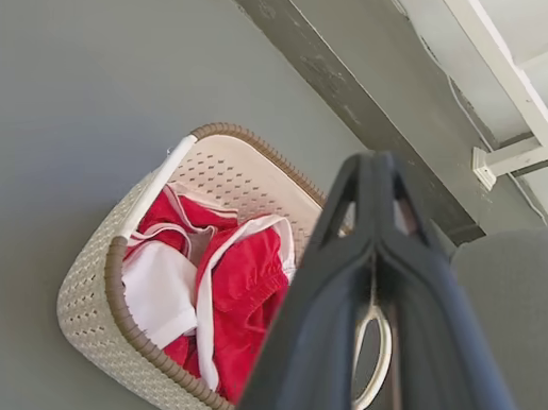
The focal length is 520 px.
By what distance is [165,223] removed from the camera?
1.764 ft

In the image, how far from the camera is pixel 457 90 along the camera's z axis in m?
1.06

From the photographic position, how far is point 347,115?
0.84 meters

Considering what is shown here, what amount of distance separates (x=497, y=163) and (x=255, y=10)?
1.904ft

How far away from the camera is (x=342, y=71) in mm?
785

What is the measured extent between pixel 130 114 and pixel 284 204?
19.4 cm

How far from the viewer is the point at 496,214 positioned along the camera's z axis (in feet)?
3.36

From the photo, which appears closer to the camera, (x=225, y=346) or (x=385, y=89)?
(x=225, y=346)

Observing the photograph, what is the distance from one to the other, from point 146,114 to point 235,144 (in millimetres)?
144

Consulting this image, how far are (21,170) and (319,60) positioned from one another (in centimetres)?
45.3

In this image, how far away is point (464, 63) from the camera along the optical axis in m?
1.05

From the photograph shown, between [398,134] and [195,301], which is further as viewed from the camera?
[398,134]

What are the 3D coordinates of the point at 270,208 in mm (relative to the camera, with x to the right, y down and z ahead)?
(-3, 3, 578)

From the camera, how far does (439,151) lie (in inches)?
36.42

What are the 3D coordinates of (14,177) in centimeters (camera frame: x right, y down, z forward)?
(-22.4, -2.5, 48.2)

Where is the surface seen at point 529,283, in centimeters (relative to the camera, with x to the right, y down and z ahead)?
(32.9, 10.4, 64.5)

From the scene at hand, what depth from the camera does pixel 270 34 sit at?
30.42 inches

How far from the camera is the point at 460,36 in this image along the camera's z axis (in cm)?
100.4

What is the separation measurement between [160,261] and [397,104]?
0.52 m

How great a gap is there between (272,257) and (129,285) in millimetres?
135
